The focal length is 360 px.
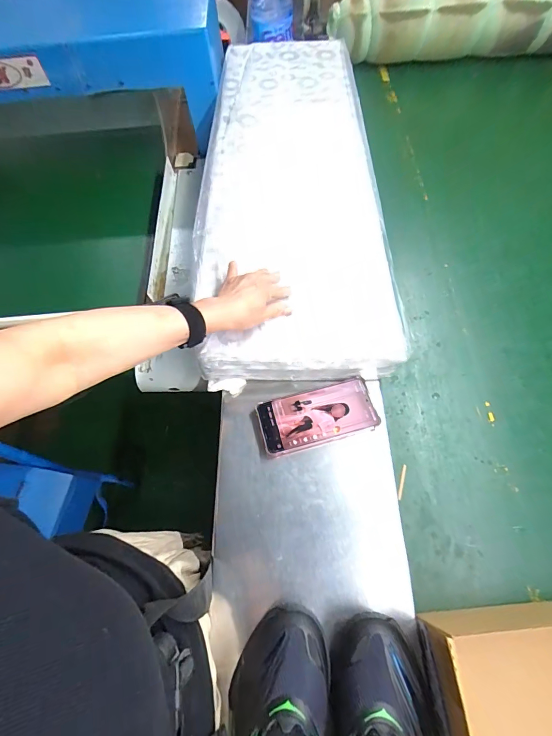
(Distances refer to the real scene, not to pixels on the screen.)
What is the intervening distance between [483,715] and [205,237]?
71.6 cm

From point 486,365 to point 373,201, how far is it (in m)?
0.34

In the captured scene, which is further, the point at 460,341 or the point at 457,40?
the point at 457,40

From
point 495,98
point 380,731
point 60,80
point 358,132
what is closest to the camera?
point 380,731

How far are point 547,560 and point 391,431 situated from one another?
23.9cm

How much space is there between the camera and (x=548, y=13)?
95.1 cm

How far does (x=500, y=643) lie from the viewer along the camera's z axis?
1.395ft

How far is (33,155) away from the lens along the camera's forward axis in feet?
3.35

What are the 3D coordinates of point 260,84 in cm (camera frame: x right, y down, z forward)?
(-3.7, -66.9, 85.6)

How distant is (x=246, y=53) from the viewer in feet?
2.96

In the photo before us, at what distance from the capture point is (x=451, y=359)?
591 mm

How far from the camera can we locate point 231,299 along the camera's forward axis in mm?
459

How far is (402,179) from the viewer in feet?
2.61

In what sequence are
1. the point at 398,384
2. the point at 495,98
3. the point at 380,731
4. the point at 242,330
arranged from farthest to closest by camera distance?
the point at 495,98 > the point at 398,384 > the point at 242,330 > the point at 380,731

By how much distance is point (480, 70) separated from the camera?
114.4cm

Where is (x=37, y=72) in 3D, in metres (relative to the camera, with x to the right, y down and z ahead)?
(-0.488, -0.603, 0.739)

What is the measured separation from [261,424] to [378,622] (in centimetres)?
26.0

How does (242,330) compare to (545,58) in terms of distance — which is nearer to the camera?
(242,330)

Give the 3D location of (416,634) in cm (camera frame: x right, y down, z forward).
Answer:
(15.8, 29.9, 40.5)

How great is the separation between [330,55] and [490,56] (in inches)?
22.77

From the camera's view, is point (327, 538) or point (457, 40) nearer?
point (327, 538)

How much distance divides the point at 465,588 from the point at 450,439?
0.19 m

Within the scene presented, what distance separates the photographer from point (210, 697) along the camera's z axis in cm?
31.7
